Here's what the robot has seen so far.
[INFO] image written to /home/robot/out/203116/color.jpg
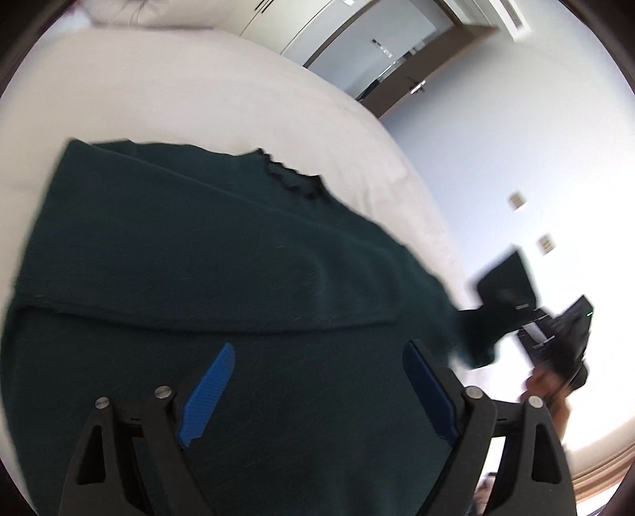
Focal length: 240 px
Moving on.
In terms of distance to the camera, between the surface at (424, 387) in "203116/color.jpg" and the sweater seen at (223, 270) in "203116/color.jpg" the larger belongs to the sweater seen at (223, 270) in "203116/color.jpg".
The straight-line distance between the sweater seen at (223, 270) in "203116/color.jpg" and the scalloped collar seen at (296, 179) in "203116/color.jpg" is 179mm.
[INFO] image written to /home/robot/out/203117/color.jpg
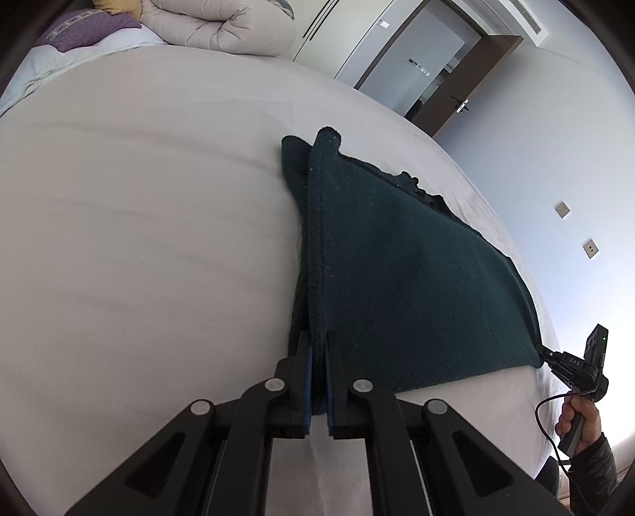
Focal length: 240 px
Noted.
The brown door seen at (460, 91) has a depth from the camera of 1474mm.
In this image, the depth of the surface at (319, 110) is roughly 418mm.
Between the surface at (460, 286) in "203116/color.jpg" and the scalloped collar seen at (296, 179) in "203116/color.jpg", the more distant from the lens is the surface at (460, 286) in "203116/color.jpg".
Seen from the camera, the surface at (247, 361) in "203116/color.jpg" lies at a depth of 148mm.
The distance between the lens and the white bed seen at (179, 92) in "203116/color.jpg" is 261mm.
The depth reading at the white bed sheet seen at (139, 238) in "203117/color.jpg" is 116mm.
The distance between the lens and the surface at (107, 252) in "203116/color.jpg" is 112mm.
